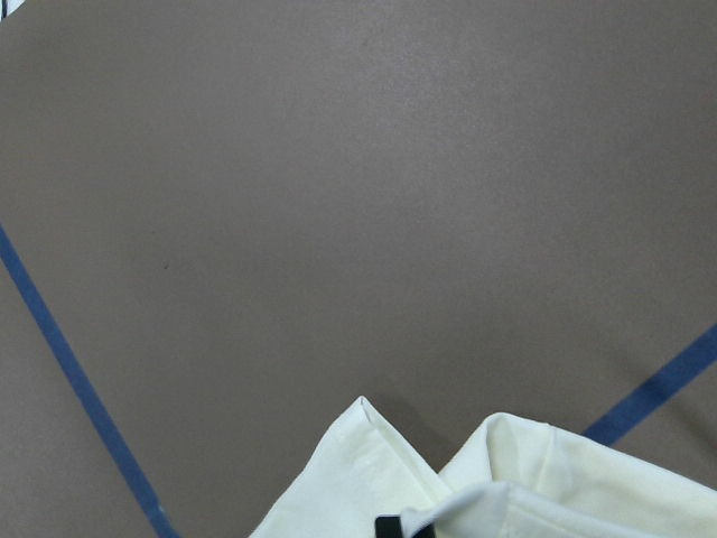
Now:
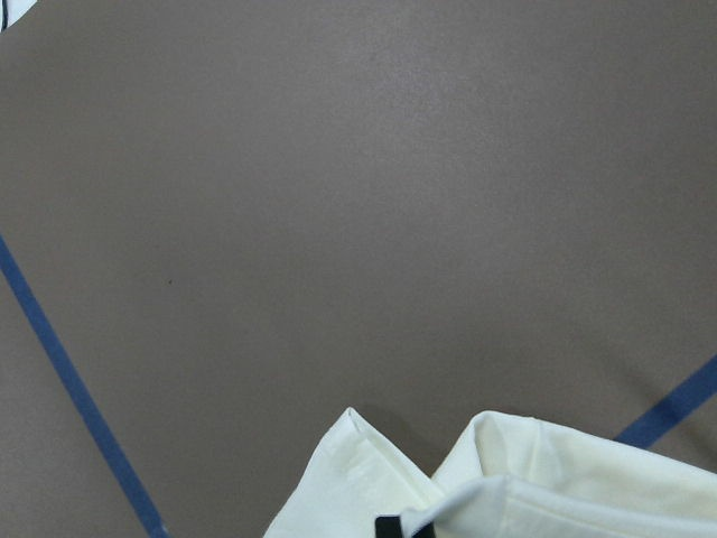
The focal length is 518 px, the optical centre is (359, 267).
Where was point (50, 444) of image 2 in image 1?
[50, 427]
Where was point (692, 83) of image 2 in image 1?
[682, 64]
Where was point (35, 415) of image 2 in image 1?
[34, 399]
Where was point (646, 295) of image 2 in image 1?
[636, 275]
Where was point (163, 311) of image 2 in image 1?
[159, 295]
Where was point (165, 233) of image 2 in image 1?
[161, 219]
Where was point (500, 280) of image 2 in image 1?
[490, 262]
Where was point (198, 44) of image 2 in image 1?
[193, 31]
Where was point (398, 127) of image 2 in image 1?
[390, 111]
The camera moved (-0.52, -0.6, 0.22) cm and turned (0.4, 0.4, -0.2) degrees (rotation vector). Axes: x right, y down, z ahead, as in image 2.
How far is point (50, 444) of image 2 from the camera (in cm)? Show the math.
In image 1: (50, 427)
Lens distortion: small
Corrected for the turn = (50, 427) rotated by (-0.4, -0.4, 0.2) degrees = (44, 431)
Shift in y = 431 - 444 = -13 px
Pixels from centre = 431 - 267 = 164 px
Depth = (focal length * move down - pixels from centre * move ahead) / shift = (518 * (-0.6) - 164 * 0.22) / (-13) = (-310.8 - 36.08) / (-13) = -346.88 / (-13) = 26.7 cm
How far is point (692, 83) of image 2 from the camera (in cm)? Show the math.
In image 1: (682, 64)
Lens distortion: small
Corrected for the turn = (682, 64) rotated by (-0.4, -0.4, 0.2) degrees = (677, 70)
Shift in x = 677 - 692 = -15 px
Pixels from centre = 677 - 359 = 318 px
Depth = (focal length * move right - pixels from centre * move ahead) / shift = (518 * (-0.52) - 318 * 0.22) / (-15) = (-269.36 - 69.96) / (-15) = -339.32 / (-15) = 22.6 cm
